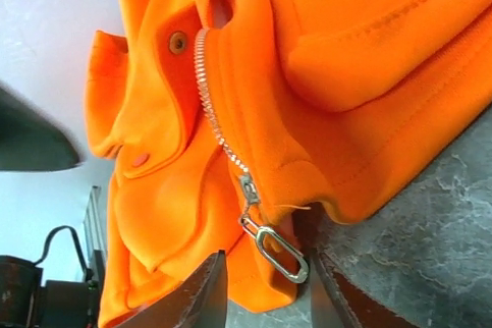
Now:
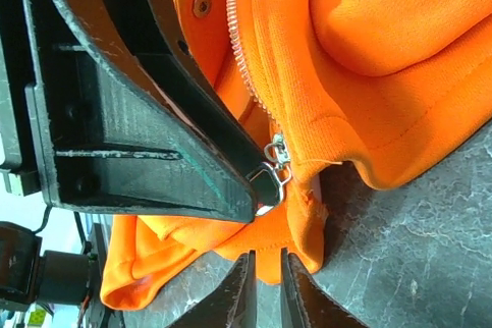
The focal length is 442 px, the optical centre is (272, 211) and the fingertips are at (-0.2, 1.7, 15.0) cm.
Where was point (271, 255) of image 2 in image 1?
[252, 283]
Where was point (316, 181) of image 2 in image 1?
[288, 220]
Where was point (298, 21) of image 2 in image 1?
[263, 66]
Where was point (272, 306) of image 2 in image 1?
out of view
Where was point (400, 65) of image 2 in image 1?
[359, 101]
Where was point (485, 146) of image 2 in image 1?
[437, 178]
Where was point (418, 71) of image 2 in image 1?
[374, 107]
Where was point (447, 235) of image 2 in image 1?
[408, 264]
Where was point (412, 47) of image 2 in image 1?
[366, 86]
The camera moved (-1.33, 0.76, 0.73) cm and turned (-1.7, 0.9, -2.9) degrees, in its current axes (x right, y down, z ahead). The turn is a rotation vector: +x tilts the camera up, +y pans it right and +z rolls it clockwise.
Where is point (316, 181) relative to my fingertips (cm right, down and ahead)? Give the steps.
Same point in image 1: (288, 220)
Lens distortion: small
Corrected for the turn = (288, 220) rotated by (1.7, -0.9, 2.9) degrees = (281, 208)
Shift in x = 281 − 316 = -35 px
Pixels from centre = 281 − 272 = 9 px
Depth = (focal length × move right − pixels from centre × move ahead) / shift = (442 × (-1.33) − 9 × 0.73) / (-35) = (-587.86 − 6.57) / (-35) = -594.43 / (-35) = 17.0 cm
Right of the camera = (x − centre x) × depth / focal length = (316 − 272) × 17.0 / 442 = 1.7 cm
Down from the camera = (y − centre y) × depth / focal length = (181 − 211) × 17.0 / 442 = -1.2 cm
From the fingertips = (right, down, depth) − fingertips = (1.7, -1.2, 17.0) − (-0.2, 1.7, 15.0) = (1.9, -2.9, 2.0) cm
Between the fingers? no
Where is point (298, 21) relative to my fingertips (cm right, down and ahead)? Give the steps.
Same point in image 1: (263, 66)
Lens distortion: small
Corrected for the turn = (263, 66) rotated by (1.7, -0.9, 2.9) degrees = (264, 51)
Shift in x = 264 − 298 = -34 px
Pixels from centre = 264 − 272 = -8 px
Depth = (focal length × move right − pixels from centre × move ahead) / shift = (442 × (-1.33) − (-8) × 0.73) / (-34) = (-587.86 − (-5.84)) / (-34) = -582.02 / (-34) = 17.1 cm
Right of the camera = (x − centre x) × depth / focal length = (298 − 272) × 17.1 / 442 = 1.0 cm
Down from the camera = (y − centre y) × depth / focal length = (21 − 211) × 17.1 / 442 = -7.4 cm
From the fingertips = (right, down, depth) − fingertips = (1.0, -7.4, 17.1) − (-0.2, 1.7, 15.0) = (1.2, -9.1, 2.1) cm
Between the fingers? no
